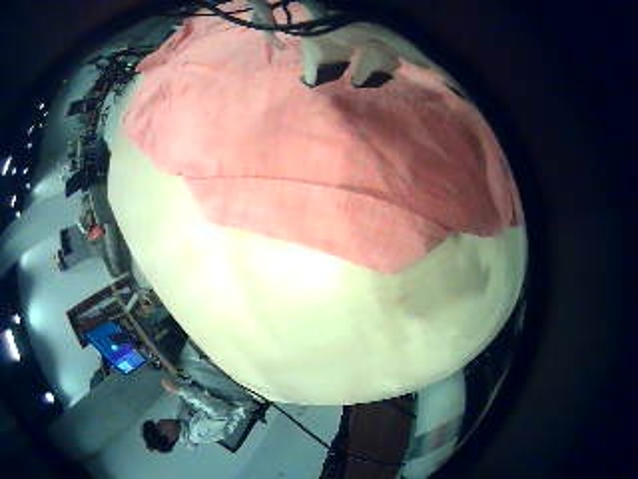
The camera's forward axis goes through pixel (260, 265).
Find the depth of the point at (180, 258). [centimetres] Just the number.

19.4

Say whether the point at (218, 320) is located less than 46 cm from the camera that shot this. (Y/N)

Y

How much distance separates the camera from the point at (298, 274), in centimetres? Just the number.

11.8

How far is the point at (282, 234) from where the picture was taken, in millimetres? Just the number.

94

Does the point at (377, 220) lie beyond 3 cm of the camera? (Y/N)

Y

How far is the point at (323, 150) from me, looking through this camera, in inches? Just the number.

2.6

